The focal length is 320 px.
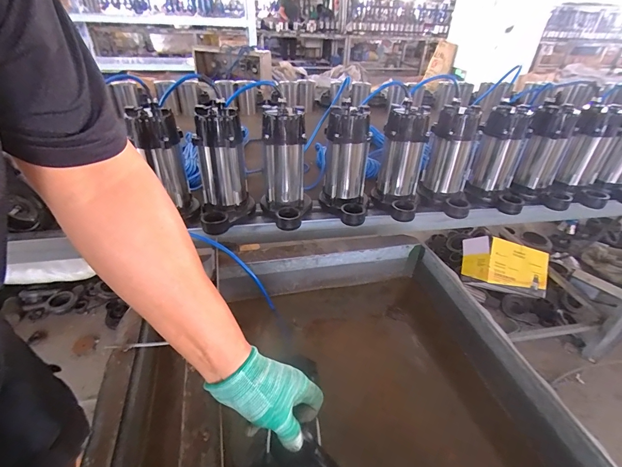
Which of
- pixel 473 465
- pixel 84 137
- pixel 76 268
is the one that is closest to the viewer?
pixel 84 137

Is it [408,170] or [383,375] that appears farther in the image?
[408,170]

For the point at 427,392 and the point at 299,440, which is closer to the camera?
the point at 299,440

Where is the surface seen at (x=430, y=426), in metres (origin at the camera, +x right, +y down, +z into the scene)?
(0.210, 0.339, 0.569)

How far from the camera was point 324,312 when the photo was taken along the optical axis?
713mm

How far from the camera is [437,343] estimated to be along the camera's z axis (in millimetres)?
719

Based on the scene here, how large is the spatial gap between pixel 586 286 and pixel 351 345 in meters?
1.497

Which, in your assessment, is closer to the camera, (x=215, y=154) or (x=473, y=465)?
(x=473, y=465)

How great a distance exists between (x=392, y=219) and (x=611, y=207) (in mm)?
618

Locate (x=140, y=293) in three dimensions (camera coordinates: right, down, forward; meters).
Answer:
(-0.172, 0.060, 0.327)

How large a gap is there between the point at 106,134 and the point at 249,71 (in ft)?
7.919

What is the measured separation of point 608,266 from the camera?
168.2 centimetres

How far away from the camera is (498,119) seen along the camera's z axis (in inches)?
29.61

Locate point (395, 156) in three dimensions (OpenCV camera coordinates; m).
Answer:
(0.200, -0.181, 0.763)

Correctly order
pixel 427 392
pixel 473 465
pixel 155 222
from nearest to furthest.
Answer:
pixel 155 222 < pixel 473 465 < pixel 427 392

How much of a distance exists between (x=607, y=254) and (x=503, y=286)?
2.687 ft

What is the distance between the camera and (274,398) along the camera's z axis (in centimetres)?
35.0

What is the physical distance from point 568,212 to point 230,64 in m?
2.345

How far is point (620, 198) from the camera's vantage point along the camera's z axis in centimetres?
84.3

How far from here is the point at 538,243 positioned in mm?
1901

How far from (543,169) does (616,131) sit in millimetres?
162

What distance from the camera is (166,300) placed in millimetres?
332

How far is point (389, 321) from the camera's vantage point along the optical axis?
0.702 meters
